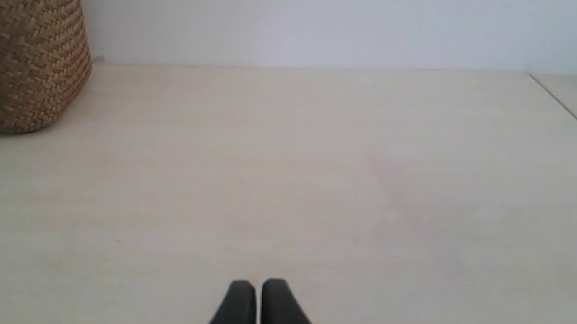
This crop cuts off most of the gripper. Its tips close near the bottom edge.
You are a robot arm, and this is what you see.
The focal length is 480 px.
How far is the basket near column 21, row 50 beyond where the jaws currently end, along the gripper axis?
34.7 centimeters.
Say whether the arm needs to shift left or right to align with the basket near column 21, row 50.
Left.
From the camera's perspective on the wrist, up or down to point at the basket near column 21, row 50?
Up.
